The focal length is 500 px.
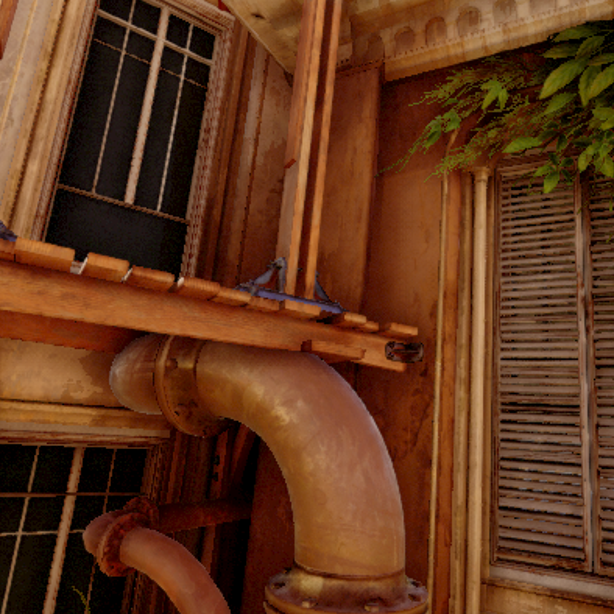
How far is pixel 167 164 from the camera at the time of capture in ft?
15.1

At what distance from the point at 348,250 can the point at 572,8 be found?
208cm

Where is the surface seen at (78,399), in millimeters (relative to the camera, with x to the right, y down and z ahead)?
(-1549, 651, 3716)

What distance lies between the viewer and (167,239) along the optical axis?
4.49 m

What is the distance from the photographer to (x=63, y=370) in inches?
146

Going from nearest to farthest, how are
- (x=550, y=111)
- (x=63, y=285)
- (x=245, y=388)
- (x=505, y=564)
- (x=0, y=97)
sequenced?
(x=63, y=285) < (x=245, y=388) < (x=505, y=564) < (x=550, y=111) < (x=0, y=97)

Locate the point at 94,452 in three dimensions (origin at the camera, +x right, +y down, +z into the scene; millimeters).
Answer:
(-1549, 1095, 3966)

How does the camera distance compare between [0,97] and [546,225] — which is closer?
[546,225]

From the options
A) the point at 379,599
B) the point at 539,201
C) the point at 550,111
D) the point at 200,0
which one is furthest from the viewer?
the point at 200,0

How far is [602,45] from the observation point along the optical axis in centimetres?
292

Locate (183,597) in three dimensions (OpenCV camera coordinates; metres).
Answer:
(-0.47, 1.14, 2.01)

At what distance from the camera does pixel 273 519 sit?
3.14 metres

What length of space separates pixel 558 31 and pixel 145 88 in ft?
11.1

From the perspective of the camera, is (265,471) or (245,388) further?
(265,471)

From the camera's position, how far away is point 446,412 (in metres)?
2.95

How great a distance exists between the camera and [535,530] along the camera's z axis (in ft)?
9.46

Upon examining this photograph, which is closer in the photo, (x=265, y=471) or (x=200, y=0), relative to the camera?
(x=265, y=471)

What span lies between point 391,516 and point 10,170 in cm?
338

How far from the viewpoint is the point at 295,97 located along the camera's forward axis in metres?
3.05

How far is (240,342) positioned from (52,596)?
2.56m

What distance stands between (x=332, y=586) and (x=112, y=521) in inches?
43.1

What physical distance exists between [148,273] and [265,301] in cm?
57

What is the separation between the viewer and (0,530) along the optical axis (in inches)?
144
